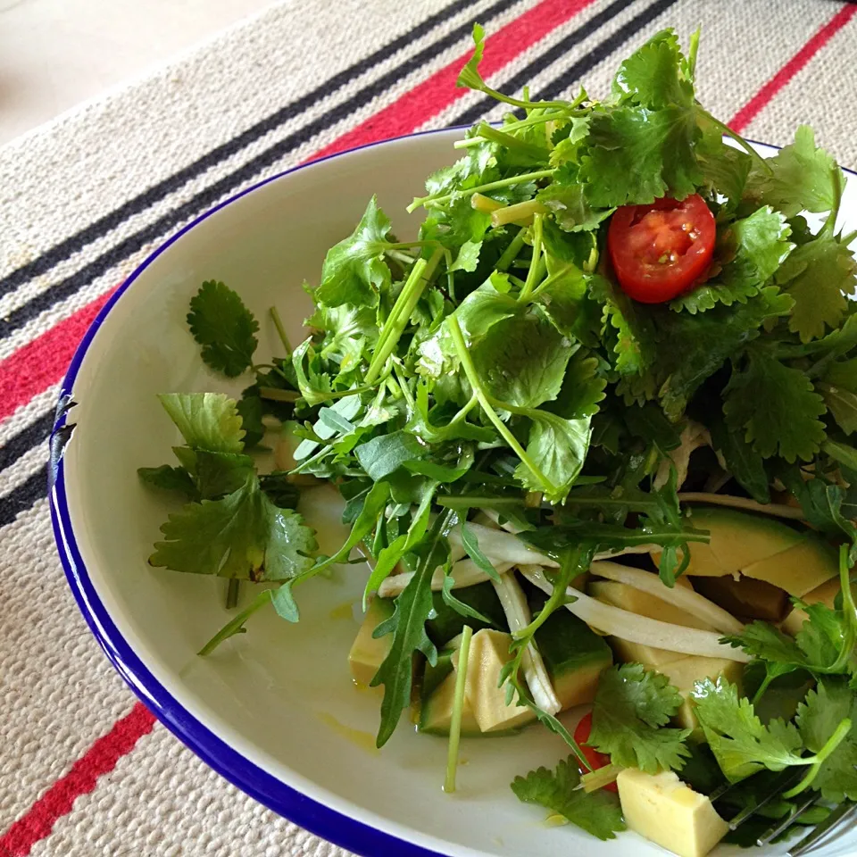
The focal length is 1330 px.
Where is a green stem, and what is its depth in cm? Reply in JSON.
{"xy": [487, 404], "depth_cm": 26.9}
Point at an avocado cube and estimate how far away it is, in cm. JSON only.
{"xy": [489, 684], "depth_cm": 28.4}
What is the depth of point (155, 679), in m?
0.268
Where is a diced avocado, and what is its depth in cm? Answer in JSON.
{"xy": [735, 540], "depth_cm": 29.3}
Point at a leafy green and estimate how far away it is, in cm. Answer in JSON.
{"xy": [237, 537], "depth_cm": 29.9}
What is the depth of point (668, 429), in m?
0.284
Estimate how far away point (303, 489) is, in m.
0.330
